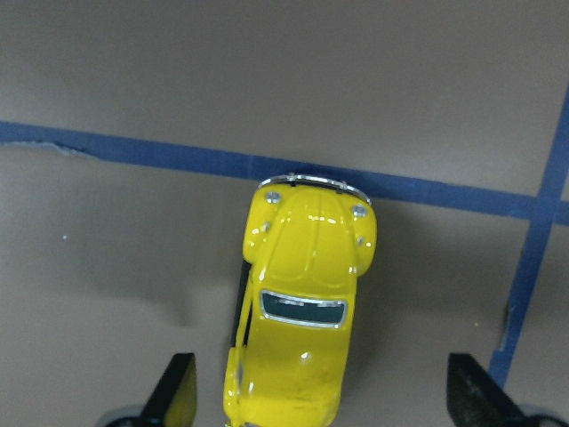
Compute the depth of the spot at pixel <335, 250> in camera coordinates. Give it in cm.
Answer: 14
What distance is the spot at pixel <519, 196> from the camera at, in cm?
Answer: 17
For this image, is the spot at pixel <20, 175> less than 6.3 centimetres away from the camera? (yes/no)
Answer: no
Between the spot at pixel <406, 389> and the spot at pixel <261, 382>, what's closest to the camera?
Answer: spot at pixel <261, 382>
distance camera the spot at pixel <231, 363>
Give it in cm.
Answer: 15
How far away from the viewer does the spot at pixel <182, 55> sit, in cm?
Answer: 15
